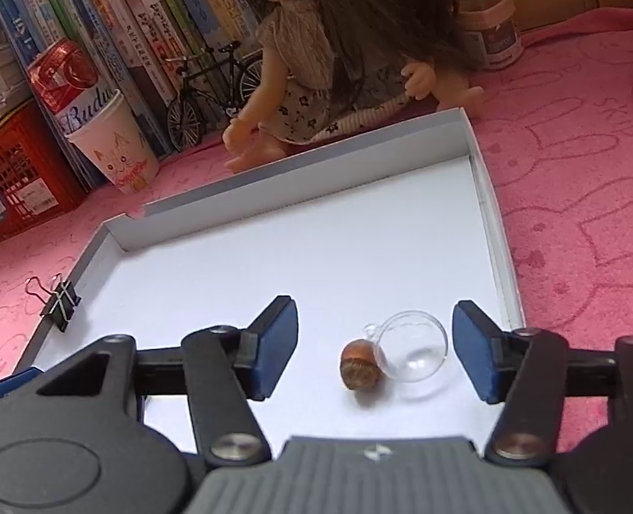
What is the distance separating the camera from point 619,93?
268mm

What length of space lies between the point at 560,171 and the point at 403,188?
3.78 inches

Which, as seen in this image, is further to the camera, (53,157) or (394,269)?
(53,157)

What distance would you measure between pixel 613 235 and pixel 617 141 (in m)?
0.080

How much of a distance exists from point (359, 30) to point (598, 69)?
0.600ft

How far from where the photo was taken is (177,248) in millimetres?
361

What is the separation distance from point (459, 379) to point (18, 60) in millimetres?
579

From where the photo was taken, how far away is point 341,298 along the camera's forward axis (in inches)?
9.84

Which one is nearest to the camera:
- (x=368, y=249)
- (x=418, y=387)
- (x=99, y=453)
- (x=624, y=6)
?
(x=99, y=453)

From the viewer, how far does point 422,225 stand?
0.262 m

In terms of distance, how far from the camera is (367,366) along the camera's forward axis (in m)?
0.196

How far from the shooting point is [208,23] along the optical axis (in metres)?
0.468

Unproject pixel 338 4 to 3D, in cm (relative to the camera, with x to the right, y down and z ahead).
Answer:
(1.2, -17.3, 30.1)

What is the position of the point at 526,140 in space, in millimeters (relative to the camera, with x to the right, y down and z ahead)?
(131, -72, 278)

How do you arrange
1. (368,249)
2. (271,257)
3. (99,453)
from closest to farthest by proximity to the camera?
(99,453)
(368,249)
(271,257)

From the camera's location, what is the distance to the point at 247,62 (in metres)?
0.466

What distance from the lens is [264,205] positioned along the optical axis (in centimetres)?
33.9

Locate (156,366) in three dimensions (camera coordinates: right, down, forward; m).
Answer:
(-0.033, 0.023, 0.093)

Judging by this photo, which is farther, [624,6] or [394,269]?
[624,6]

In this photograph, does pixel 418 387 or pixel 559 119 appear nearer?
pixel 418 387

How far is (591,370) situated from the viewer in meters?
0.079

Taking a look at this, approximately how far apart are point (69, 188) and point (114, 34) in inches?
8.04
